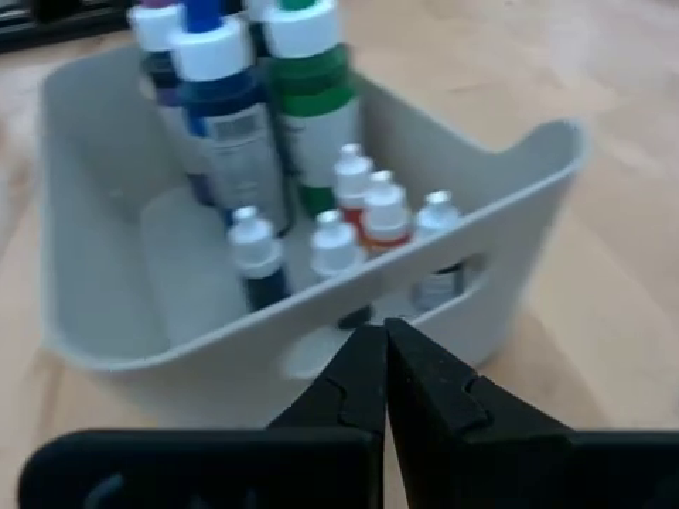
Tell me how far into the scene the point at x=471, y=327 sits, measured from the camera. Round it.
0.15 m
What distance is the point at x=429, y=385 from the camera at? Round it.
0.07 m
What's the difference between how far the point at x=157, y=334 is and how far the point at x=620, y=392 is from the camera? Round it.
0.03 m
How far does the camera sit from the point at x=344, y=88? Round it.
0.19 m
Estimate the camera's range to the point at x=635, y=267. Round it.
0.19 m
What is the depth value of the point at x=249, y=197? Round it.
0.21 m
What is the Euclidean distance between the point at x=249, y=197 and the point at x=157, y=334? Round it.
0.07 m
